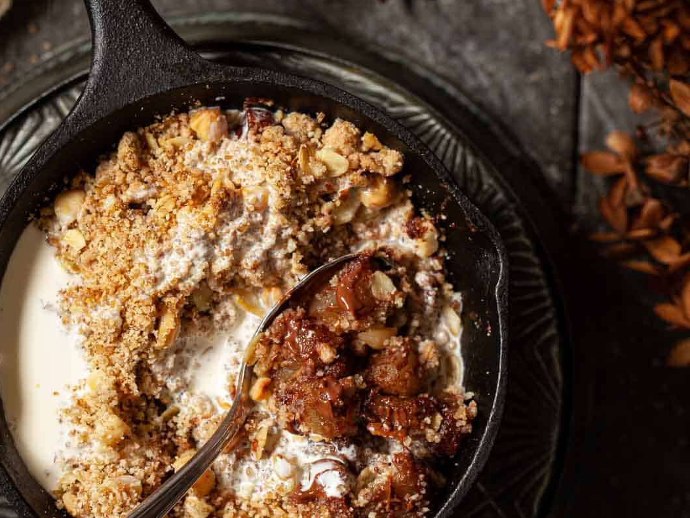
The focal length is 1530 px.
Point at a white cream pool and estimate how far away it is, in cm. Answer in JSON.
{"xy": [36, 355], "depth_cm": 46.0}
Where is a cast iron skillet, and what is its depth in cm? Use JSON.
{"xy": [142, 96], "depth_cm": 44.9}
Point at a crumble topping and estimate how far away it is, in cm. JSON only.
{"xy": [202, 314], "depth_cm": 46.3}
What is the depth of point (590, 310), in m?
0.531
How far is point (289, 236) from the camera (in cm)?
45.3
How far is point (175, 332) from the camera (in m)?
0.450
